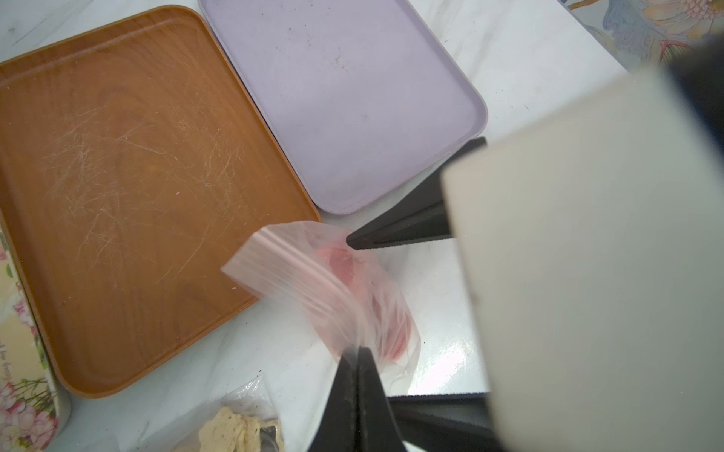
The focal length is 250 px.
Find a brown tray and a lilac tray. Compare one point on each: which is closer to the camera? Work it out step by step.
Brown tray: pixel (147, 171), depth ~ 23.8 cm
Lilac tray: pixel (368, 101), depth ~ 27.8 cm
Depths: 23.8 < 27.8
Closer to the camera: brown tray
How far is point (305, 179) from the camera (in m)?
0.250
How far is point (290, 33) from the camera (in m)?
0.292
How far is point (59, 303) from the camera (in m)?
0.205
